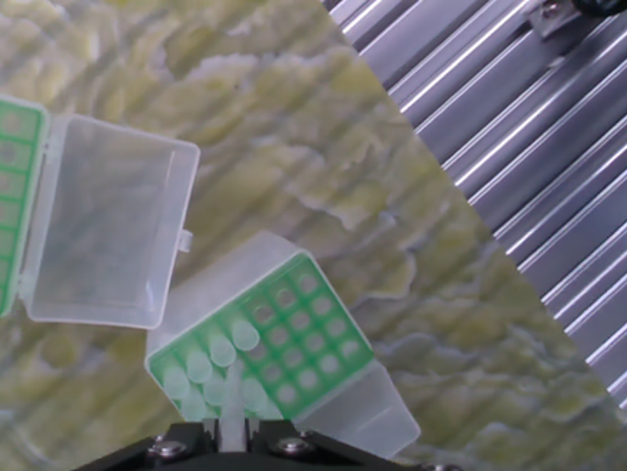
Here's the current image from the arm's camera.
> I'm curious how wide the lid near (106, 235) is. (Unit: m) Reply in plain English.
roughly 0.103 meters
